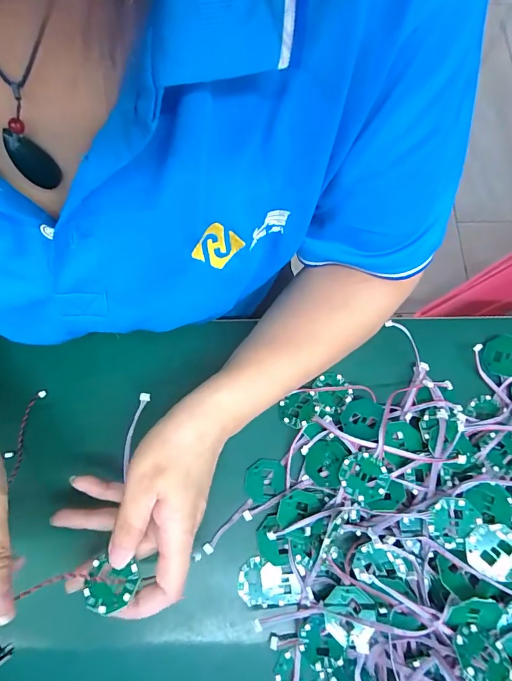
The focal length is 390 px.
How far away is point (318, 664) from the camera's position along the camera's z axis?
267mm

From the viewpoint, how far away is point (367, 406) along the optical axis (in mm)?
322

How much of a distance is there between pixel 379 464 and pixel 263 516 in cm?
9.8

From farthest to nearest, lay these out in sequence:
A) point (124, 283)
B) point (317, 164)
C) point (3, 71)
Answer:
point (124, 283) > point (317, 164) > point (3, 71)

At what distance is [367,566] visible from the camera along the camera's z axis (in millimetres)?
283

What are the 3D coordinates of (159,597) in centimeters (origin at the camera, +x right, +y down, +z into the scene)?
(-5.7, 15.0, 22.3)

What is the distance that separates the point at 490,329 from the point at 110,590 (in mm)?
360

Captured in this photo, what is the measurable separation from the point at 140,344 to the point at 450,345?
10.83 inches

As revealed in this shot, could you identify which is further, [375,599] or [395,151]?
[375,599]

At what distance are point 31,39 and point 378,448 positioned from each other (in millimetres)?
294

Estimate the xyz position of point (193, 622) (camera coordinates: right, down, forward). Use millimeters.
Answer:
(-46, 206, 278)

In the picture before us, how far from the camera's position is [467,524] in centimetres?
26.9

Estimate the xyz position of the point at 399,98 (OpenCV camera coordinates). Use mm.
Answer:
(65, -109, 185)

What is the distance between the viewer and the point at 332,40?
155mm

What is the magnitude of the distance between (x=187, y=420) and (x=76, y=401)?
5.48 inches

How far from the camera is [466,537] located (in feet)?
0.88

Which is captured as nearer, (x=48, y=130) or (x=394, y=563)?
(x=48, y=130)

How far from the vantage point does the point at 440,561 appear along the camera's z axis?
271 millimetres

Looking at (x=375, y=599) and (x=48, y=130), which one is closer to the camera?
(x=48, y=130)

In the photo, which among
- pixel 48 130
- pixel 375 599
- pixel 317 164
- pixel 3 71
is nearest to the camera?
pixel 3 71

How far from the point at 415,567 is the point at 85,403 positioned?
279mm

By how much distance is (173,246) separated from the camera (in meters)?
0.20

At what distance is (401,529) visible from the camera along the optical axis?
11.23 inches
